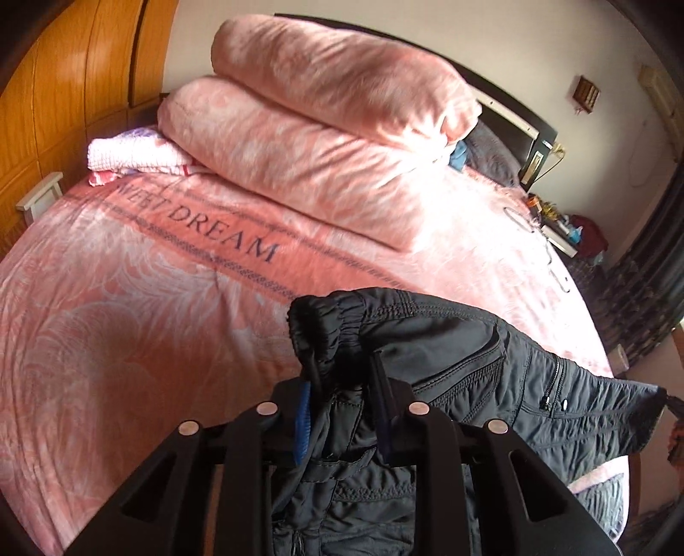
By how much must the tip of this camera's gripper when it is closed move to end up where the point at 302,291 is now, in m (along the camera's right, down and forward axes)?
(-0.052, -0.032, 0.214)

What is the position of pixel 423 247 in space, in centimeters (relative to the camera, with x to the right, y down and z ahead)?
(16.5, -8.7, 51.4)

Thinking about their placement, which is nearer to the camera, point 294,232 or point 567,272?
point 294,232

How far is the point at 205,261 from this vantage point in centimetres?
32.8

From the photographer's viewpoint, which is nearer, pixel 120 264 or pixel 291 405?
pixel 291 405

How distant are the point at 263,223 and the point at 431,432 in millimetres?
409

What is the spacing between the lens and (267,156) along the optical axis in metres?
0.394

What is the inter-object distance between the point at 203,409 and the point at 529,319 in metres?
0.623

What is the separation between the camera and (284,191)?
418 mm

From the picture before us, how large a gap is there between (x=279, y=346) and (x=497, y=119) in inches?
68.76

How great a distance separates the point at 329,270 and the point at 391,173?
196 millimetres

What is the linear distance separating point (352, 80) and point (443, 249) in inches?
15.28

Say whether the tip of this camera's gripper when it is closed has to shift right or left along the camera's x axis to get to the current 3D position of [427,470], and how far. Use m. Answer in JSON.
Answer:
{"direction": "right", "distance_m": 0.021}

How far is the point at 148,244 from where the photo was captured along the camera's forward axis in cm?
30.7

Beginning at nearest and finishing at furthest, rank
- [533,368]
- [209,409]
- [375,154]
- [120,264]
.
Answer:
[533,368] < [209,409] < [120,264] < [375,154]

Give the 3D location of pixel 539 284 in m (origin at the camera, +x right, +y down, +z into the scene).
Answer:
(0.585, -0.016, 0.615)

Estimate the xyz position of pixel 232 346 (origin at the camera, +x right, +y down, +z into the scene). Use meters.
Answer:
(-0.122, 0.063, 0.268)

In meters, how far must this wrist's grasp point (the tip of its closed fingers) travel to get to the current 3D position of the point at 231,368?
0.175

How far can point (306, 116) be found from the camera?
384 mm

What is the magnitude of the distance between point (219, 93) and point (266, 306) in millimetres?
433

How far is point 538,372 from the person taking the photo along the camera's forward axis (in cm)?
17.1

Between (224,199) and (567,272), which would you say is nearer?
(224,199)

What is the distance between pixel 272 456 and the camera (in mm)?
61

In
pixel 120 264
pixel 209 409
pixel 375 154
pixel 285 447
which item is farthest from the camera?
pixel 375 154

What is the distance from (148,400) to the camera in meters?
0.193

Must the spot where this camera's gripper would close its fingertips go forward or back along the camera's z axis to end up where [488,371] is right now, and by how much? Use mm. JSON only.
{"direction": "forward", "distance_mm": 23}

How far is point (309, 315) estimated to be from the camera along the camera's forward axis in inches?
4.77
